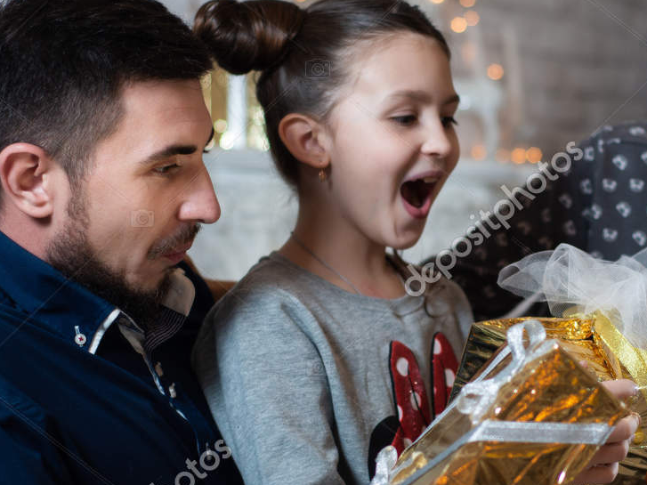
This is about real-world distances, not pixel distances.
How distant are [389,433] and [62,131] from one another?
49 centimetres

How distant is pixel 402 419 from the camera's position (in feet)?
4.39

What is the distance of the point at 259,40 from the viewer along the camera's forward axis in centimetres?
147

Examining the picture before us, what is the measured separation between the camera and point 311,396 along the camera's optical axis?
1.27 metres

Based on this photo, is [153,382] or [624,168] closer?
[153,382]

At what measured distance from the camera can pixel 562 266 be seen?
4.16 feet

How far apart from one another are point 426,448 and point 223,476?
410 millimetres

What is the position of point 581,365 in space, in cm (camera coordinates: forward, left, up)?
(98, -23, -11)

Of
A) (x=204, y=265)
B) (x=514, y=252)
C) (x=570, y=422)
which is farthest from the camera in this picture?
(x=204, y=265)

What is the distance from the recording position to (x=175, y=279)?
1403 millimetres

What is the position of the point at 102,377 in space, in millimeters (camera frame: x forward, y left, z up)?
(1211, 230, -143)

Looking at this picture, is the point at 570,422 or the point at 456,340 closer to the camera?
the point at 570,422

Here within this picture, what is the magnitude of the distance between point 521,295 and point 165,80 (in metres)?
0.74

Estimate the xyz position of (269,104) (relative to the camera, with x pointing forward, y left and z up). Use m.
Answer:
(1.52, 0.07, 0.18)

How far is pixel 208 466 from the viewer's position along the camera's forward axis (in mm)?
1292

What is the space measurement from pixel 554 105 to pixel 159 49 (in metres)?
2.88

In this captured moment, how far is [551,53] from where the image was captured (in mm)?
3976

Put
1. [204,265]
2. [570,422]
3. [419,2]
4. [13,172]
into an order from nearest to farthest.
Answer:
[570,422]
[13,172]
[204,265]
[419,2]

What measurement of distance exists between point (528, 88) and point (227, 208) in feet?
4.77

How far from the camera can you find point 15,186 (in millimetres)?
1226

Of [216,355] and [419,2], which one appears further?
[419,2]

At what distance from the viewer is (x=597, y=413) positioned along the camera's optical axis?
0.97 meters

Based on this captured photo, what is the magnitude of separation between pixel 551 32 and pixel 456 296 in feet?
8.51
